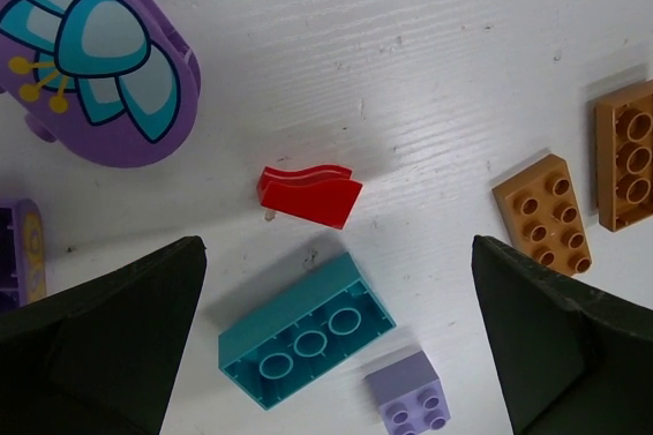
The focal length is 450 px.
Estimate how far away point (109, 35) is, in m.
0.11
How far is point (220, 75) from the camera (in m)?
0.15
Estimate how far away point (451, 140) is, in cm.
18.1
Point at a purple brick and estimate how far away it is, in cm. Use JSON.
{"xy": [407, 391], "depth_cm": 20.7}
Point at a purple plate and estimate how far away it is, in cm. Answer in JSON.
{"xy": [81, 46], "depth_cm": 10.7}
